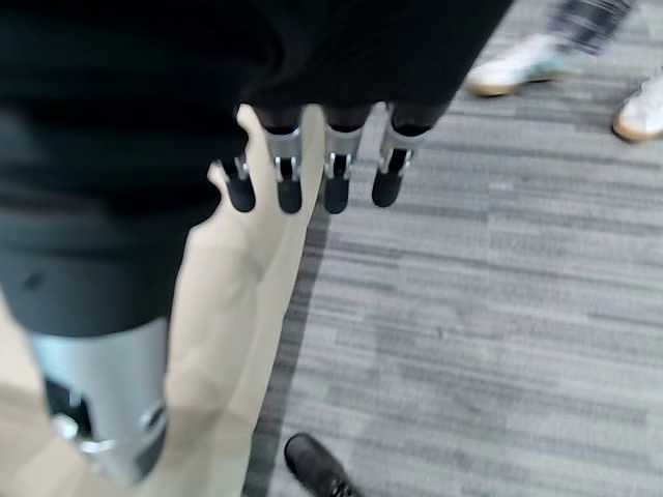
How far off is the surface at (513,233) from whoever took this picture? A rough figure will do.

I'd say 71 centimeters.

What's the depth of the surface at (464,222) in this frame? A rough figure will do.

Estimated at 74 centimeters.

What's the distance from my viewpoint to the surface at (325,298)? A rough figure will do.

Looks like 72 centimeters.

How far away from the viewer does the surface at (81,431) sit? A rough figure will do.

The camera is 7 centimeters from the surface at (81,431).

